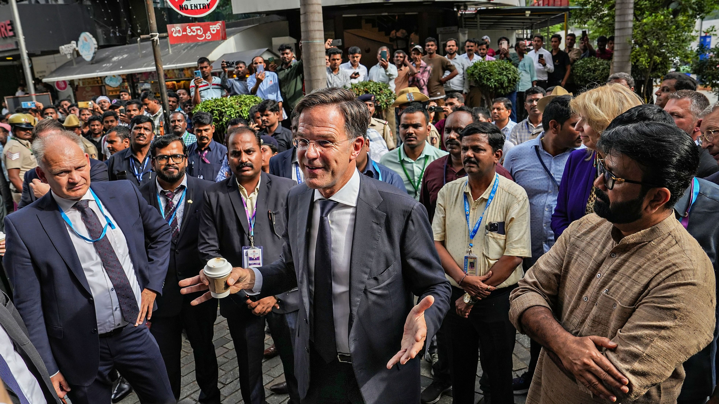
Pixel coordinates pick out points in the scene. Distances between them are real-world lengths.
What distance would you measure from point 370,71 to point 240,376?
898cm

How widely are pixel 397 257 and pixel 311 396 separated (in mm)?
901

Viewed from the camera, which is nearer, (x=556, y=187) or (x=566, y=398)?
(x=566, y=398)

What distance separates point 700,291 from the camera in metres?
1.92

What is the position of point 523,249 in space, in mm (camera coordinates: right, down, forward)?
(1218, 352, 3750)

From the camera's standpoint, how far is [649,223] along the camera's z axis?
82.4 inches

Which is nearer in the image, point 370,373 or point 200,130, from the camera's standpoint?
point 370,373

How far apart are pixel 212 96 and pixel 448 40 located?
616cm

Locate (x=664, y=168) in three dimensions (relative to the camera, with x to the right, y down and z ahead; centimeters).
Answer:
(122, -14, 201)

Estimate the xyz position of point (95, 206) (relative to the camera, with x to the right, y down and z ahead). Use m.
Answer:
(-1.91, 0.03, 3.65)

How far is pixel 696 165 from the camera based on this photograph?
6.78ft

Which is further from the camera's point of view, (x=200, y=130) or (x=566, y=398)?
(x=200, y=130)

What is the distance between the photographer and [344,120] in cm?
261

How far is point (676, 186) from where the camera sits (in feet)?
6.65

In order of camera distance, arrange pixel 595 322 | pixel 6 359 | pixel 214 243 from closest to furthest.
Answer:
pixel 595 322
pixel 6 359
pixel 214 243

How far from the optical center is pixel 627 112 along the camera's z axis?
2.72 m

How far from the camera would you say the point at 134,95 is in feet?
66.7

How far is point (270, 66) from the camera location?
11750 mm

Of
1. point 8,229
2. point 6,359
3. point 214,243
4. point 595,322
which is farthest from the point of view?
point 214,243

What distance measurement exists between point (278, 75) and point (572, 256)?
9413mm

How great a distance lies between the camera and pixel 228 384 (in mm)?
4785

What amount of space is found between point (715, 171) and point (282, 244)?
3466mm

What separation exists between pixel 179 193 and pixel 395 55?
345 inches
